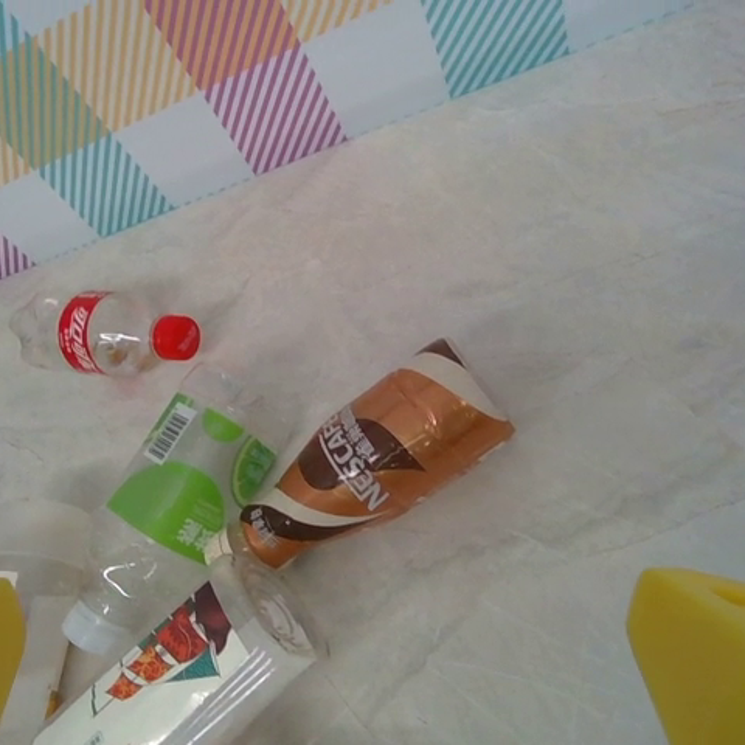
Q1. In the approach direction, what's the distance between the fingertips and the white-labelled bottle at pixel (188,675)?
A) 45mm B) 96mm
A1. B)

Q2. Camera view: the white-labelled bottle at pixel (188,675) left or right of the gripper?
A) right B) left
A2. B)

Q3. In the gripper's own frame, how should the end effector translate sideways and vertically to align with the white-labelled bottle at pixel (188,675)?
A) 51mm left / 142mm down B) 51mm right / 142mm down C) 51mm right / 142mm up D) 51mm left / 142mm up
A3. A)

